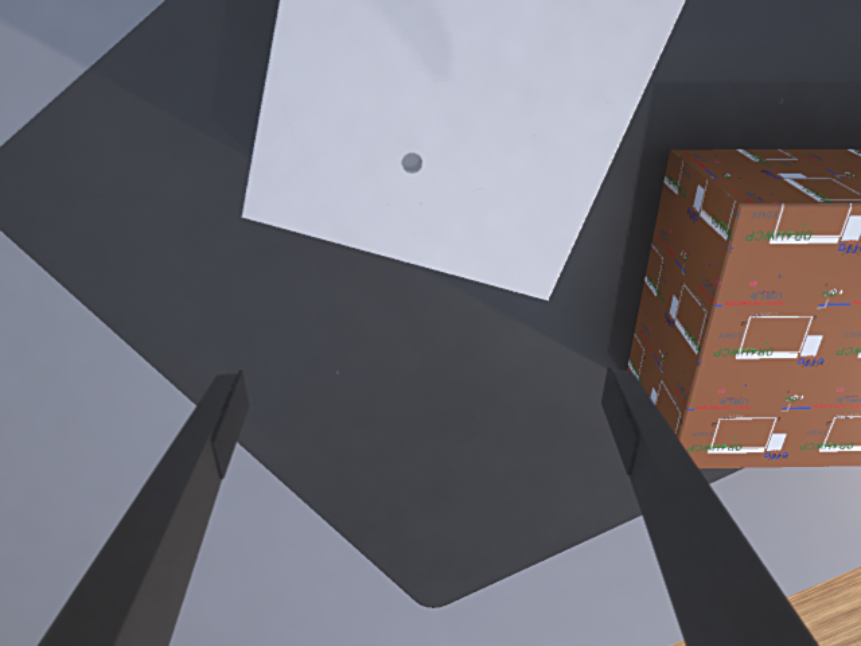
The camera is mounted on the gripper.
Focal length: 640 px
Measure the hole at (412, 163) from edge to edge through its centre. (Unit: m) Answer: 0.008
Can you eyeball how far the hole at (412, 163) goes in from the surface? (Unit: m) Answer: 0.004
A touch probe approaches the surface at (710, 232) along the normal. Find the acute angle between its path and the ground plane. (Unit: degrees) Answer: 0
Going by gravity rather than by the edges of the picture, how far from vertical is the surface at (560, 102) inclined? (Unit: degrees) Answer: 90
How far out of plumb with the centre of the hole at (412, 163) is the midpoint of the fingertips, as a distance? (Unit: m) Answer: 0.018
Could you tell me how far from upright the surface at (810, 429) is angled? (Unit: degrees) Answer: 90
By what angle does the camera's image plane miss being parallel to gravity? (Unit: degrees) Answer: 60
